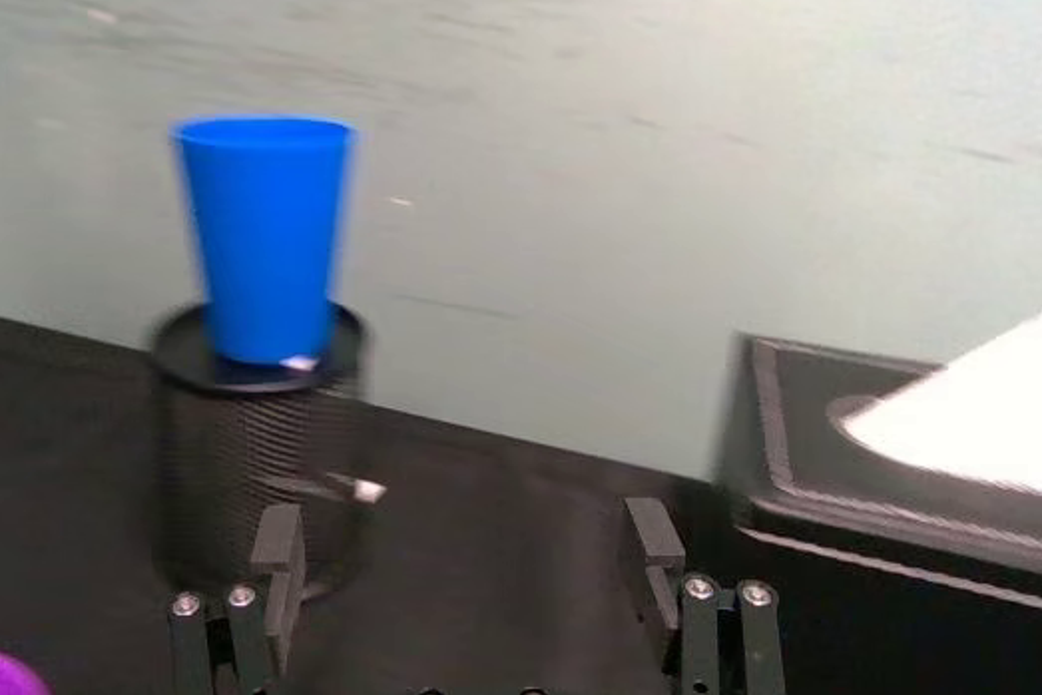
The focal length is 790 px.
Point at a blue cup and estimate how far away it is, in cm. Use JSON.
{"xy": [261, 174], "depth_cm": 25.3}
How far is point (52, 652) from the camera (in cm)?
27.7
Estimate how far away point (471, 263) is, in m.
0.691
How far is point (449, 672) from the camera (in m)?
0.276
